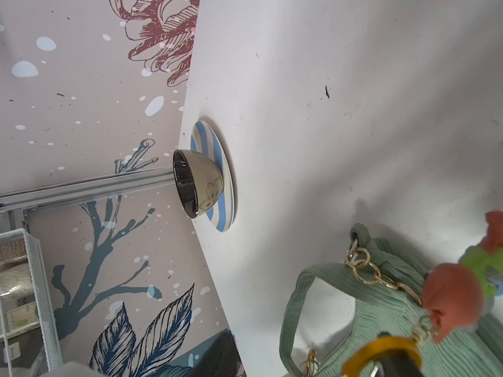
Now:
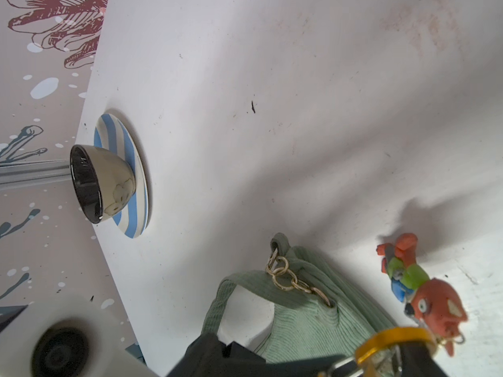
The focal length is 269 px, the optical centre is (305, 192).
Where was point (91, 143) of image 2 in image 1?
[188, 148]
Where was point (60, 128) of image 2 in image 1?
[167, 140]
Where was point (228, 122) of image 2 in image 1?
[302, 112]
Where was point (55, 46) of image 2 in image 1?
[160, 68]
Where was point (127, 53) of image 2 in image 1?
[212, 63]
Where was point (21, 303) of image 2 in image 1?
[144, 285]
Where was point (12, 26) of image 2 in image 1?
[130, 57]
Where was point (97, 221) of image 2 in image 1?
[194, 215]
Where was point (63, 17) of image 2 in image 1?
[165, 42]
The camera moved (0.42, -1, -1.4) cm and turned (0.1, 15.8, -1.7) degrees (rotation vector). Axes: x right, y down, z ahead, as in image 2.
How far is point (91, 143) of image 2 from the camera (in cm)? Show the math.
In image 1: (188, 148)
Lens distortion: small
Without the rotation = (188, 148) rotated by (-0.1, -15.8, 1.7) degrees = (87, 135)
Shift in y = 135 - 143 = -8 px, too small to triangulate
Depth ~ 54.2 cm
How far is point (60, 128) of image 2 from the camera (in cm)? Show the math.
In image 1: (167, 140)
Lens distortion: small
Without the rotation = (167, 140) rotated by (-0.1, -15.8, 1.7) degrees = (57, 123)
Shift in y = 123 - 128 = -5 px, too small to triangulate
Depth ~ 60.3 cm
